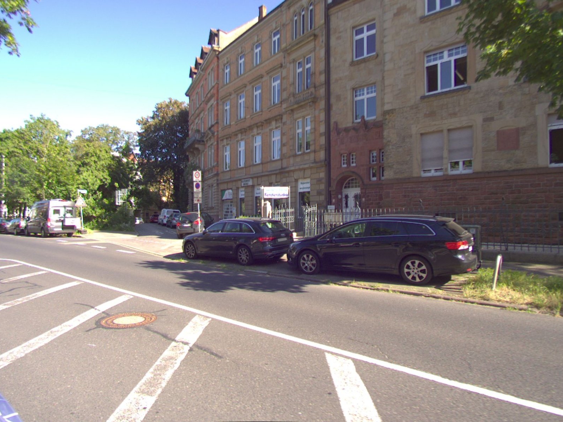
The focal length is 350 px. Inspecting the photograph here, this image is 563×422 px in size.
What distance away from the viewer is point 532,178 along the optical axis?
1365 cm

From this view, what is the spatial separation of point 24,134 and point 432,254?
52909 millimetres

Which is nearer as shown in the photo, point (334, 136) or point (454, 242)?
point (454, 242)

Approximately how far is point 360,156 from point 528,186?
8.03 metres

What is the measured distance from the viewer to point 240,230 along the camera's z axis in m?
11.2

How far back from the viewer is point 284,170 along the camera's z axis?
24255 millimetres

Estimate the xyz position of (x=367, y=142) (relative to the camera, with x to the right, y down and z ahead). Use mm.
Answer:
(4701, -3645, 19566)

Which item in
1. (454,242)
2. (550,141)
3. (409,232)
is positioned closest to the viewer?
(454,242)

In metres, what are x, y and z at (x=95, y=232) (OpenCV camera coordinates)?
(-15.11, 1.67, 27.64)

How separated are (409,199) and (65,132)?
169 ft

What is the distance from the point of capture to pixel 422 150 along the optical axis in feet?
53.2

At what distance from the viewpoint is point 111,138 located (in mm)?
64718

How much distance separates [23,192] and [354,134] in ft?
109

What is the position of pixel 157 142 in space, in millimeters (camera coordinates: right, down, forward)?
(-18204, -9722, 50340)

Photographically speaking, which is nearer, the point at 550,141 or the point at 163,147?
the point at 550,141

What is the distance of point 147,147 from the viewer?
45475 mm

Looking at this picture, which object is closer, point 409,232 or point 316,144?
point 409,232

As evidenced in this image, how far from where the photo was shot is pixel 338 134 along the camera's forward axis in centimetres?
2061

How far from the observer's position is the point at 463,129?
15.3 metres

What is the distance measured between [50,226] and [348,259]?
23695 mm

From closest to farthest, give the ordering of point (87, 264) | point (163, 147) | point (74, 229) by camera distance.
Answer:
point (87, 264) < point (74, 229) < point (163, 147)

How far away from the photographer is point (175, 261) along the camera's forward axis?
38.3 ft

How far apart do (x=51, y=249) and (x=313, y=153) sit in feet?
49.1
